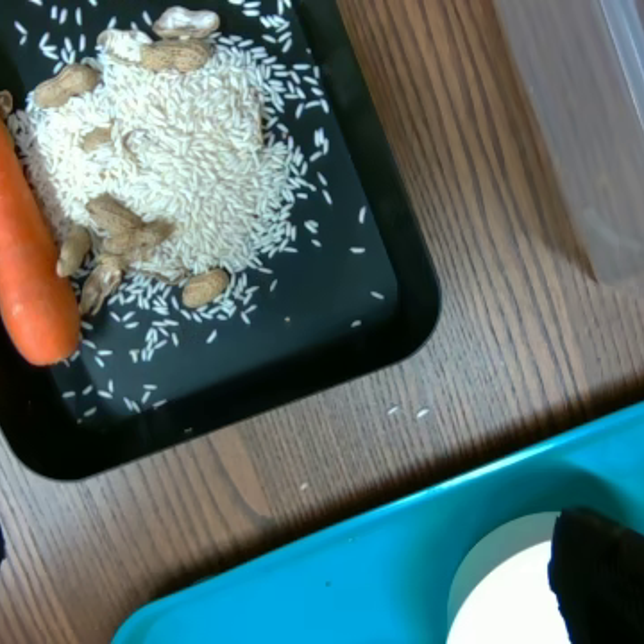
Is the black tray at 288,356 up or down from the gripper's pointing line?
down
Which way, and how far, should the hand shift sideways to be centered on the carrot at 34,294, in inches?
left: 3.9 in
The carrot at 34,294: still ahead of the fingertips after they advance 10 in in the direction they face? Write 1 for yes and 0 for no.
0
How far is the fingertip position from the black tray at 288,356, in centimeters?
about 17.4 cm
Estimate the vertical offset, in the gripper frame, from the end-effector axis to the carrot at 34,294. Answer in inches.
down: 0.9 in
